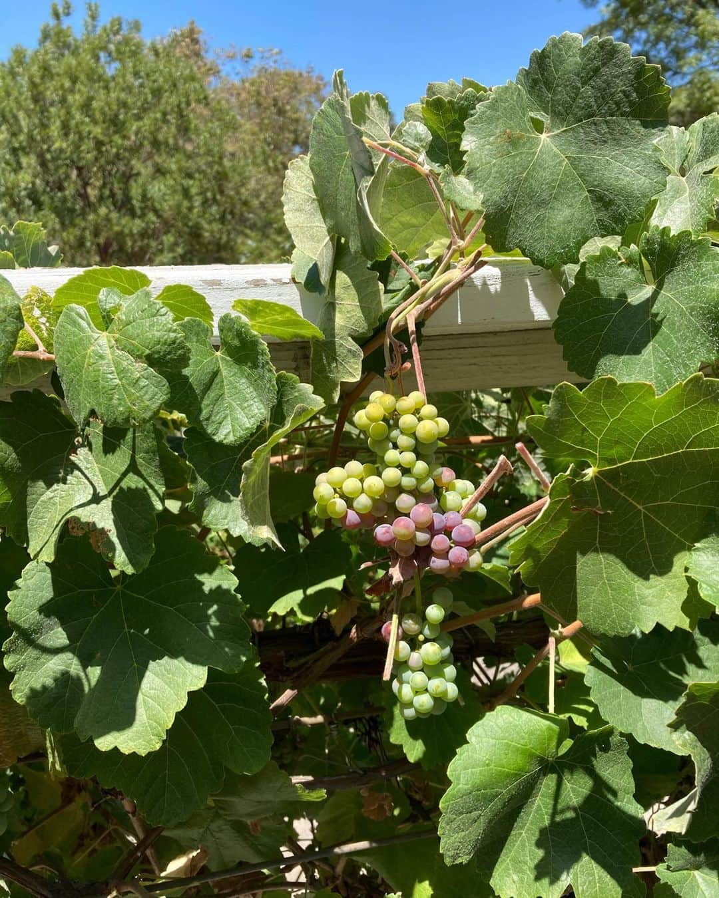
[request] Is the vine stem at 492,612 out past 500mm from the camera? True or false?
[reply] true
[request] How much is the distance from the vine stem at 492,612 to the bunch of grapes at 405,487?
[reply] 137mm
[request] Is it more than 1400mm from the camera to the grape leaf at 568,148? True or false?
[reply] false
